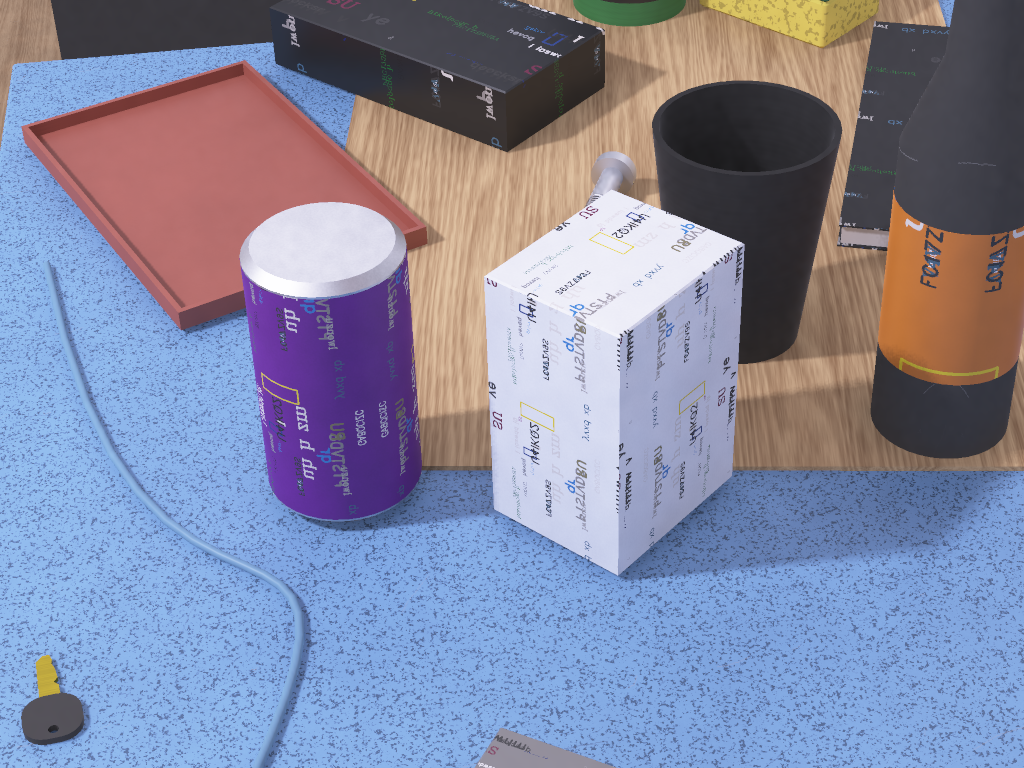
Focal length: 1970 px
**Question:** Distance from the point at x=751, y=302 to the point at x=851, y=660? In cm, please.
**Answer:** 19.0 cm

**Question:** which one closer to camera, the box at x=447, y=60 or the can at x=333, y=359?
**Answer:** The can.

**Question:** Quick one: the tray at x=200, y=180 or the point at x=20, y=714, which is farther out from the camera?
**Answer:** the tray at x=200, y=180

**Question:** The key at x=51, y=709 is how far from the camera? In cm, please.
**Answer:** 74.6 cm from the camera.

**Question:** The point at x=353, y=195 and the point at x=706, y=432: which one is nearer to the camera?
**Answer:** It looks like the point at x=706, y=432 is nearer.

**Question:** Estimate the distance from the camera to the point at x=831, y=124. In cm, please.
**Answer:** I'd estimate 87.0 cm.

